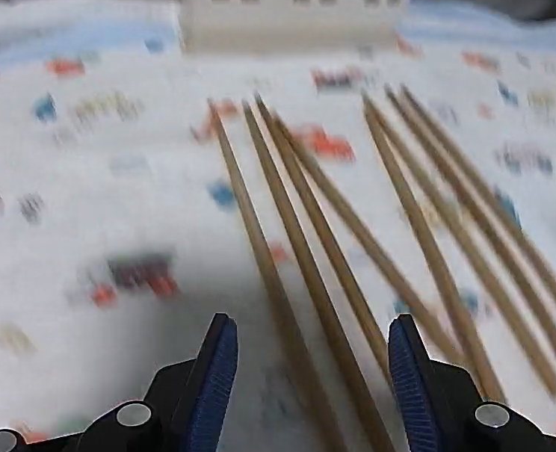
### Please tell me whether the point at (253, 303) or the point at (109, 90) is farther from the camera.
The point at (109, 90).

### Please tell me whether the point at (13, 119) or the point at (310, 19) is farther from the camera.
The point at (310, 19).

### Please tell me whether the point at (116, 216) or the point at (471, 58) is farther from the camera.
The point at (471, 58).

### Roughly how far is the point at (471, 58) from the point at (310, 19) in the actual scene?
17.7 cm.

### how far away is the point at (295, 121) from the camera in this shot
29.7 cm.

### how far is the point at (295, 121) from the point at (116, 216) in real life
13.3 cm.

